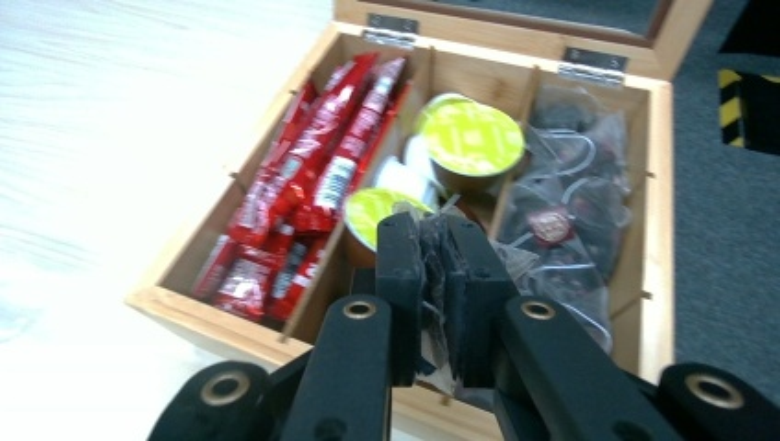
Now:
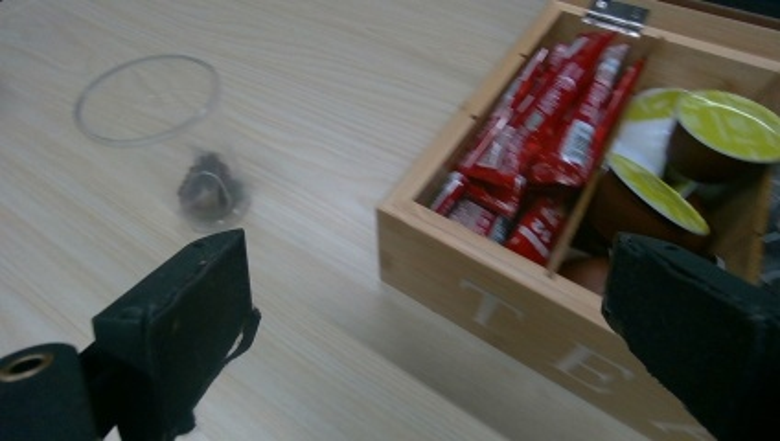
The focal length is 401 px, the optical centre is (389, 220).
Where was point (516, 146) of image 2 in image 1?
[265, 202]
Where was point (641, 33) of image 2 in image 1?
[413, 45]
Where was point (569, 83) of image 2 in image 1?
[329, 118]
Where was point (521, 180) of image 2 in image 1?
[288, 230]
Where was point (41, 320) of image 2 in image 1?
out of view
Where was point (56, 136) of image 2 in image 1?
out of view
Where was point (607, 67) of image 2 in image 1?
[378, 88]
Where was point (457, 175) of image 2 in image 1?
[221, 237]
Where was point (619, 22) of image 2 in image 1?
[395, 35]
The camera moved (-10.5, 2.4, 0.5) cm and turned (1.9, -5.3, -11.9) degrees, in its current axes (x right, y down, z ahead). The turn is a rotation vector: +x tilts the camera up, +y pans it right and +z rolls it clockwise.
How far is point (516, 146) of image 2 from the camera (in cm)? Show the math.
In image 1: (265, 202)
Lens distortion: small
With the camera's turn undone = (265, 202) rotated by (-1.9, 5.3, 11.9) degrees = (309, 195)
Disparity in x = 309 - 516 = -207 px
Pixels from centre = 309 - 389 = -80 px
Depth = (focal length * move right - pixels from centre * move ahead) / disparity = (401 * (-10.5) - (-80) * 0.5) / (-207) = (-4210.5 - (-40)) / (-207) = -4170.5 / (-207) = 20.1 cm
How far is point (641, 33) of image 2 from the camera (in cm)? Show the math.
In image 1: (413, 45)
Lens distortion: small
With the camera's turn undone = (413, 45) rotated by (-1.9, 5.3, 11.9) degrees = (484, 71)
Disparity in x = 484 - 641 = -157 px
Pixels from centre = 484 - 389 = 95 px
Depth = (focal length * move right - pixels from centre * move ahead) / disparity = (401 * (-10.5) - 95 * 0.5) / (-157) = (-4210.5 - 47.5) / (-157) = -4258 / (-157) = 27.1 cm
